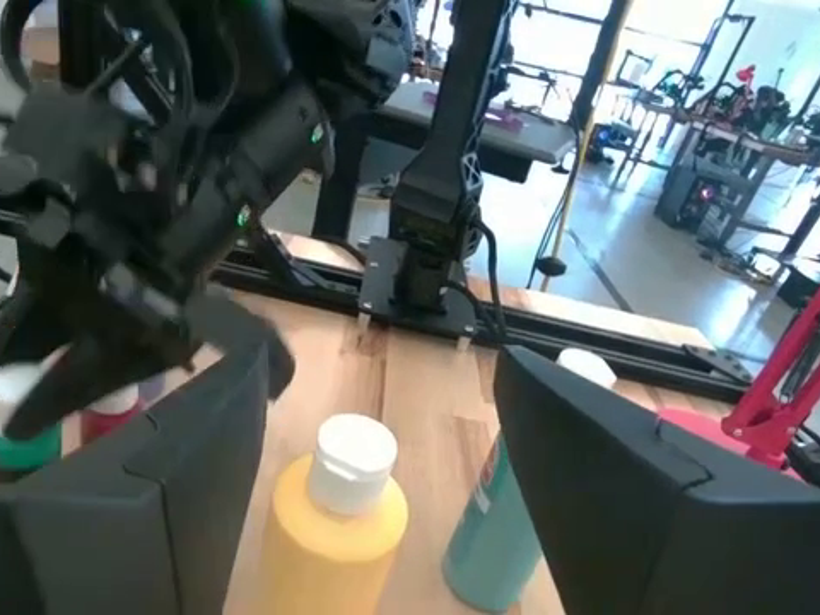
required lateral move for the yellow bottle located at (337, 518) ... Left
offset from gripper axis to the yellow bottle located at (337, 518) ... 1.1 centimetres to the left and 7.6 centimetres down
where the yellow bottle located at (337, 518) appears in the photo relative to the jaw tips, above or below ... Below
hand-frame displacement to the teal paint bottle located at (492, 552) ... 7.3 centimetres to the right, 17.3 centimetres down and 13.9 centimetres forward
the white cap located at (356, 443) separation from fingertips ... 8.0 centimetres
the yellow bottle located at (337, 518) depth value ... 18.6 centimetres
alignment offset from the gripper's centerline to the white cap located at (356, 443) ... 0.5 centimetres to the left and 5.1 centimetres down
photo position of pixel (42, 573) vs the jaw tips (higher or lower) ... Lower
